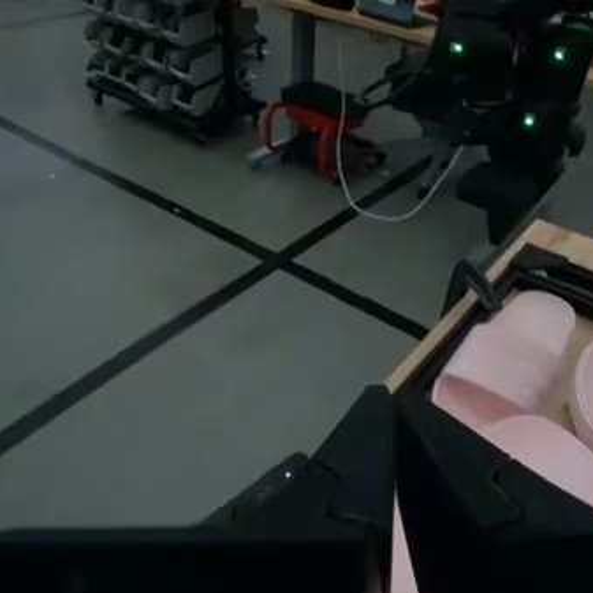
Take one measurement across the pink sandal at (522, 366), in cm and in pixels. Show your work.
True size: about 9.4 cm
Endpoints: (468, 334), (554, 386)
Apparent size = sqrt((554 - 468)^2 + (386 - 334)^2) = 100 px
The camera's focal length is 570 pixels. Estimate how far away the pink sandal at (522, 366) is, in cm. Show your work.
Distance = focal length * true size / apparent size = 570 * 9.4 / 100 = 53.6 cm
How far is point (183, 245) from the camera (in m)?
2.285
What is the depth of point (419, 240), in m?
2.394
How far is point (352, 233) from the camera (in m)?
2.419
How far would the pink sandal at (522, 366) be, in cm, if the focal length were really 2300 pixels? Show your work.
Distance = focal length * true size / apparent size = 2300 * 9.4 / 100 = 216.2 cm
